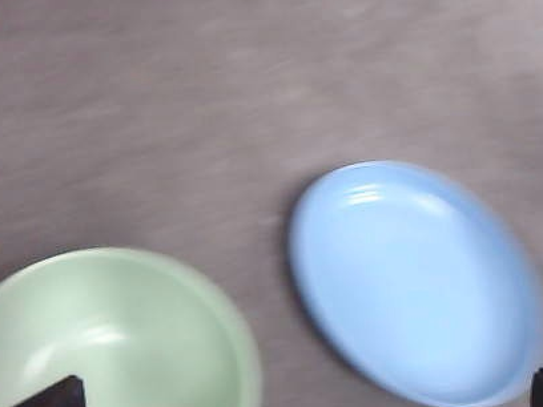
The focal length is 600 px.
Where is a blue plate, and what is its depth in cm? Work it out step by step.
Position in the image: (414, 279)
Edges: (315, 182), (524, 391)
Apparent size = sqrt((524 - 315)^2 + (391 - 182)^2) = 296 px
Real size ≈ 20.9 cm
Distance from the camera = focal length * real size / apparent size = 600 * 20.9 / 296 = 42.4 cm
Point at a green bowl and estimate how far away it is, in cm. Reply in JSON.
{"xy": [133, 322], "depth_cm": 35.1}
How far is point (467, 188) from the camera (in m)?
0.556
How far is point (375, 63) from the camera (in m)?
0.601
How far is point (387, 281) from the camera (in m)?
0.450
